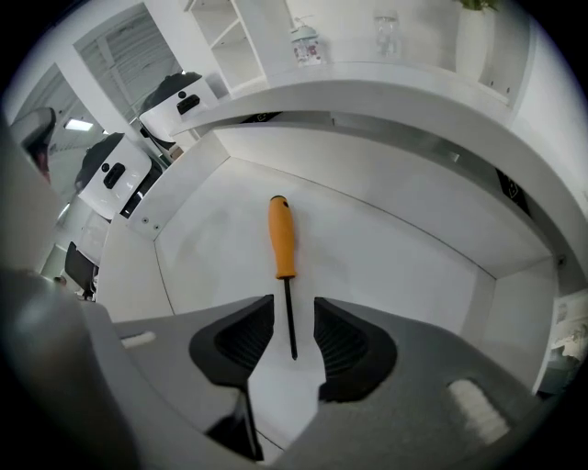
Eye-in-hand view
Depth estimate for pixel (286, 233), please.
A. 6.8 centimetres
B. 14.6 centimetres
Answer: B
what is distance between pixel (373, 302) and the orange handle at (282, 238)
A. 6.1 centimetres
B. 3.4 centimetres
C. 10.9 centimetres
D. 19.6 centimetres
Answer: C
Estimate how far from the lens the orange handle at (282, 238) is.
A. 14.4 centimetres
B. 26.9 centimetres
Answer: A
